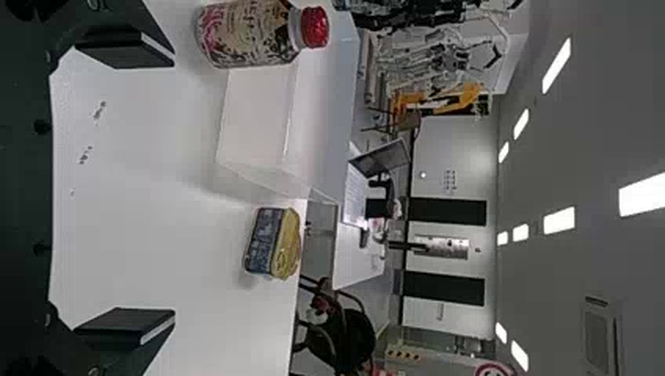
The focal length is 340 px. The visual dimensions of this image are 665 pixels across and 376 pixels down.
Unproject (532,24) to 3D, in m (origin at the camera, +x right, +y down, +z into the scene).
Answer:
(3.659, -3.057, 6.348)

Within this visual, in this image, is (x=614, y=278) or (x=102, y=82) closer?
(x=102, y=82)

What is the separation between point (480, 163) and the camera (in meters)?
8.133

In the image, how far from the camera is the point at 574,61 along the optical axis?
451.7 centimetres

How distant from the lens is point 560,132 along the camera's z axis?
15.836 feet

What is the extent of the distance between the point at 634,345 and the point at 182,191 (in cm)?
398.3

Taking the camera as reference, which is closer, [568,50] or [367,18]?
[367,18]

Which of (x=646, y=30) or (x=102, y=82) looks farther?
(x=646, y=30)

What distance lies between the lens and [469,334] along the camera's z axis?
8.188m

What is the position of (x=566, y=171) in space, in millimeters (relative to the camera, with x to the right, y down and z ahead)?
(3082, -201, 4547)

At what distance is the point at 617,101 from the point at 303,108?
4133 mm

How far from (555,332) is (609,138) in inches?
106.60

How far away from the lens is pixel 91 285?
0.265m

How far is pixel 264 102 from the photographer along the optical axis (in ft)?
1.257

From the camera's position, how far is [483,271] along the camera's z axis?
8163 millimetres

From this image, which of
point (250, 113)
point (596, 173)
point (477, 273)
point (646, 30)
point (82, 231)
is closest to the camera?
point (82, 231)

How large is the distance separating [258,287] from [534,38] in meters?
7.445

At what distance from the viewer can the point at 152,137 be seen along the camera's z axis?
315mm

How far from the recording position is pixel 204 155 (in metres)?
0.381

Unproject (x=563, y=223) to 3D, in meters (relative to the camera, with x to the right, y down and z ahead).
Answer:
(2.988, 0.488, 4.469)

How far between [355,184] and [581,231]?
386.1 cm

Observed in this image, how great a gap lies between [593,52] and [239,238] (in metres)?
5.050

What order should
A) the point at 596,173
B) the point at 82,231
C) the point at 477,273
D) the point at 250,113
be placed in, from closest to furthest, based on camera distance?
1. the point at 82,231
2. the point at 250,113
3. the point at 596,173
4. the point at 477,273
